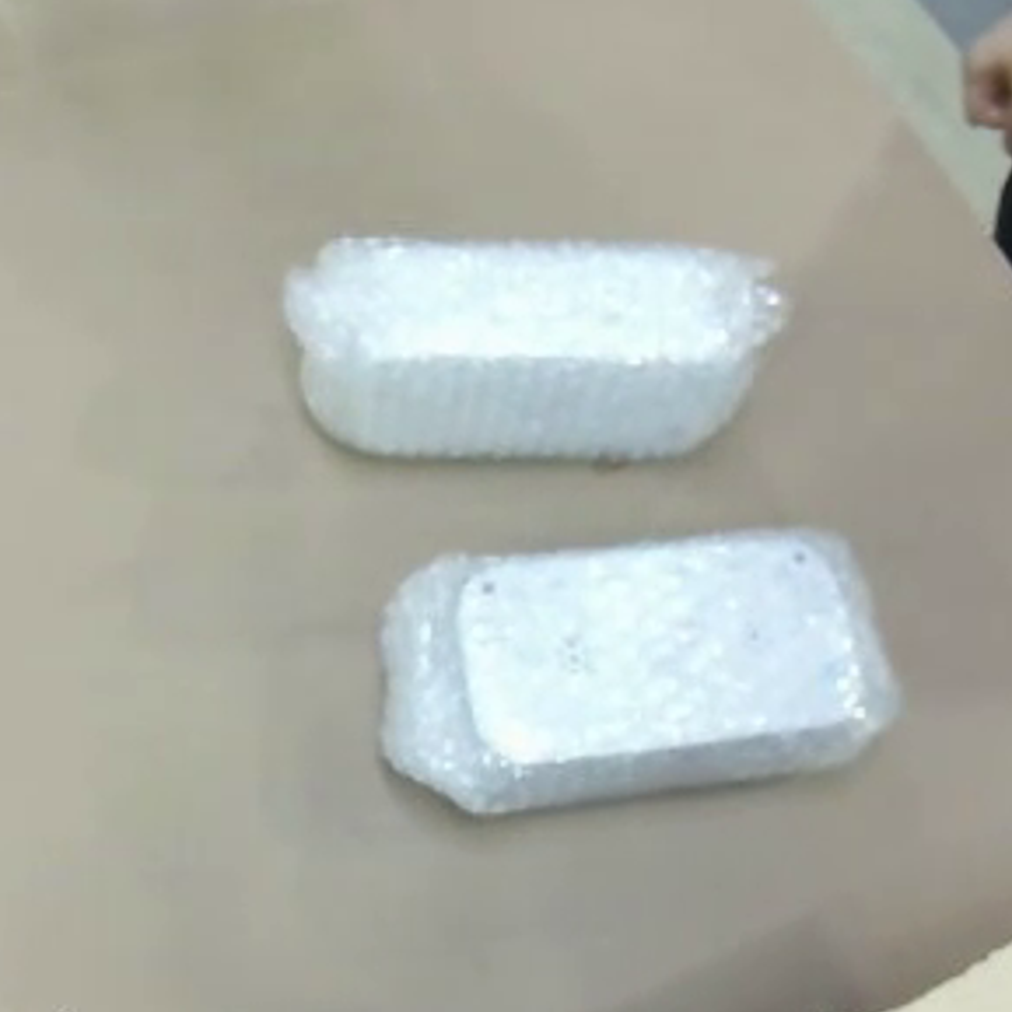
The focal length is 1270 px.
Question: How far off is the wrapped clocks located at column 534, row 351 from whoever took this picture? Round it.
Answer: about 42 centimetres

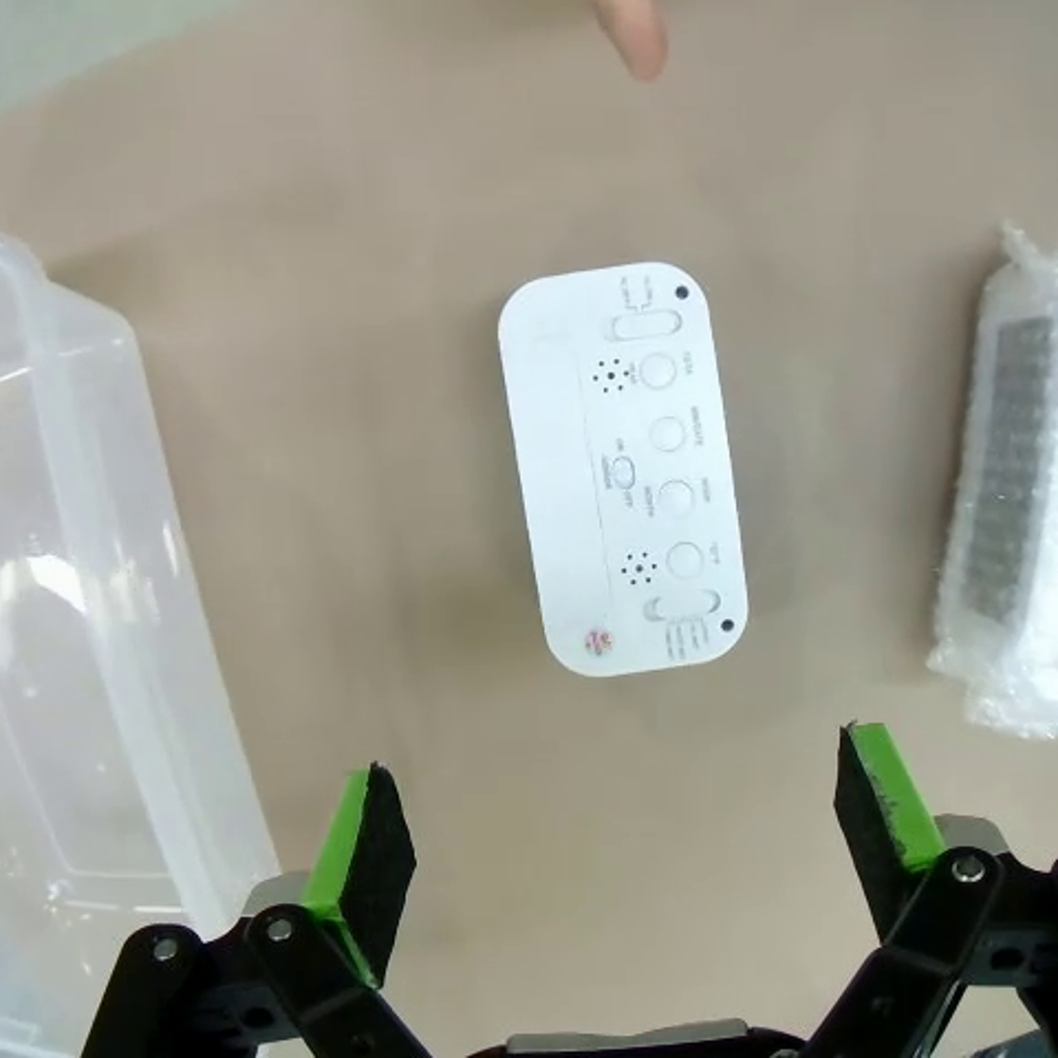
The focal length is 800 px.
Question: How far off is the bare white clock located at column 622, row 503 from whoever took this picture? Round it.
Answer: about 26 centimetres

